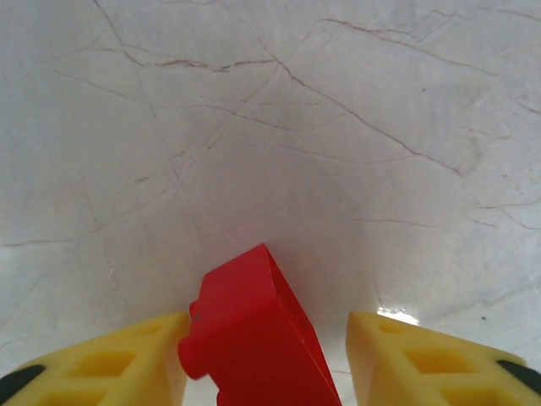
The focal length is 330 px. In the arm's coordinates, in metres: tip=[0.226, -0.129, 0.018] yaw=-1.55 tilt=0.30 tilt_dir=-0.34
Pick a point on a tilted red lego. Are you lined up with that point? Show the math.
Tilted red lego: at (254, 339)
Going straight down, the gripper lands at: (268, 329)
Gap right in the picture ≈ -0.006 m
Gap up in the picture ≈ 0.014 m, ignoring height (the point only appears below the landing spot because of the viewpoint)
Picture right, in the arm's axes = (cos(yaw), sin(yaw)) = (cos(-1.55), sin(-1.55)) = (0.021, -1.000)
Picture up, in the arm's axes = (-sin(yaw), cos(yaw)) = (1.000, 0.021)
Move = gap right × picture right + gap up × picture up = -0.006 × (0.021, -1.000) + 0.014 × (1.000, 0.021) = (0.014, 0.006) m
New position = tip + move = (0.226, -0.129) + (0.014, 0.006) = (0.240, -0.123) m
Distance to move = √(0.014² + 0.006²) = 0.015 m
Lined up (within 0.02 m)? 0.015 < 0.02, so yes
